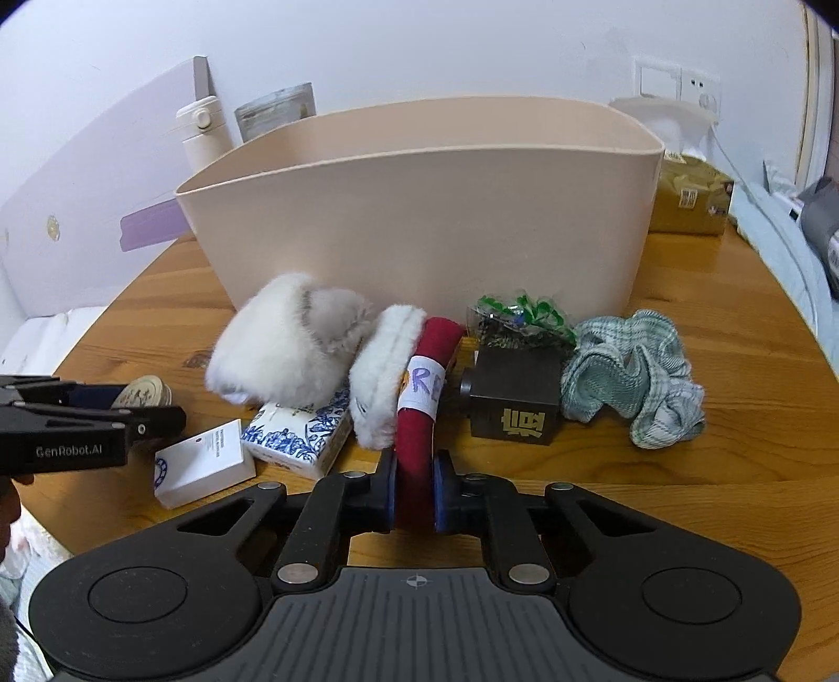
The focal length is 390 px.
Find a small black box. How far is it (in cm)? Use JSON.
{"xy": [511, 389], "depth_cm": 16.8}
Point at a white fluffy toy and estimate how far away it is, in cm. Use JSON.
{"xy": [287, 349], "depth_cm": 15.5}
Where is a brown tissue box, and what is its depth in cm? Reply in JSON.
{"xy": [695, 192], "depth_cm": 27.0}
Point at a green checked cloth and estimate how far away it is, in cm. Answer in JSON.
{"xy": [630, 365], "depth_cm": 15.3}
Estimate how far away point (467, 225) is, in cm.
17.4
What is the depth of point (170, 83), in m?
0.515
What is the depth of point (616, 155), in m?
0.134
